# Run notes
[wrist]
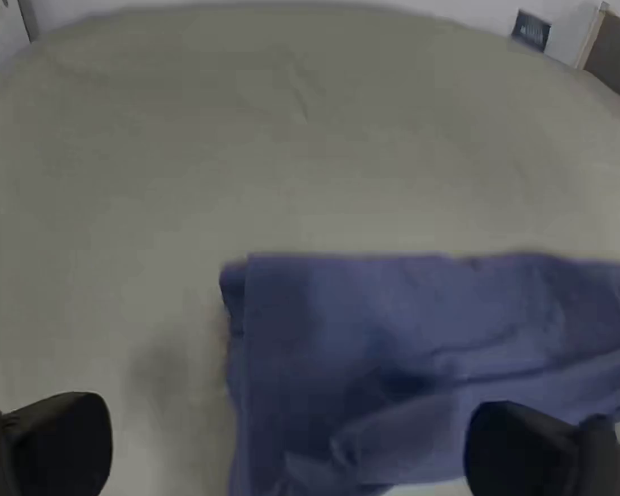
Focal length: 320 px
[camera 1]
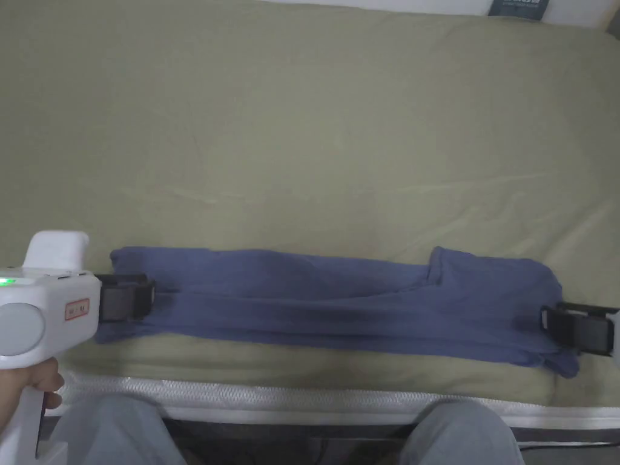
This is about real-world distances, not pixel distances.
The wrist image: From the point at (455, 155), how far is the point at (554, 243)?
approximately 13.3 cm

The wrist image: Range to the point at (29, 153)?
approximately 26.8 cm

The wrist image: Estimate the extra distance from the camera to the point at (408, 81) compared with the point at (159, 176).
approximately 14.6 cm

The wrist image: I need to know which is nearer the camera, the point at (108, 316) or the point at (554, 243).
the point at (108, 316)

